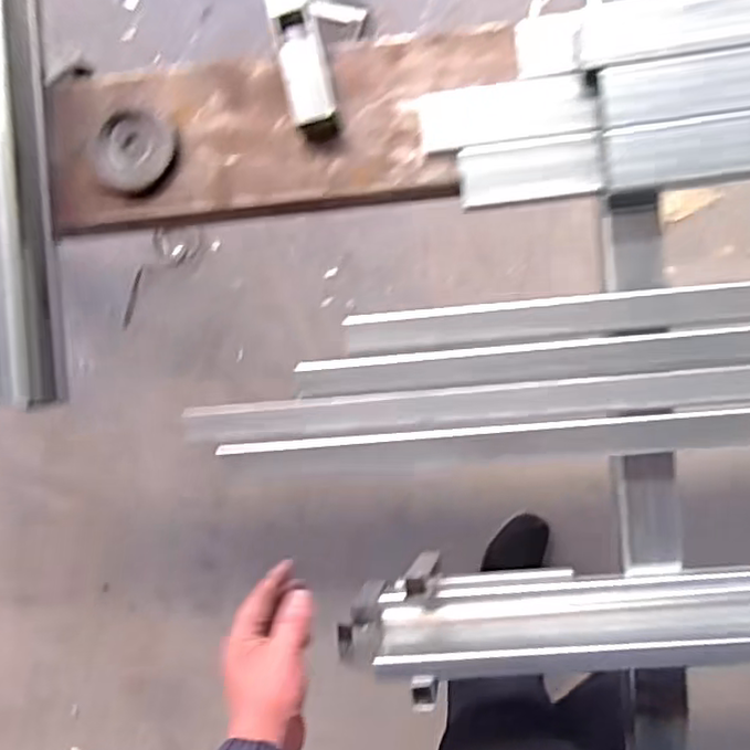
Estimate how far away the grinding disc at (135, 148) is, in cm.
71.1
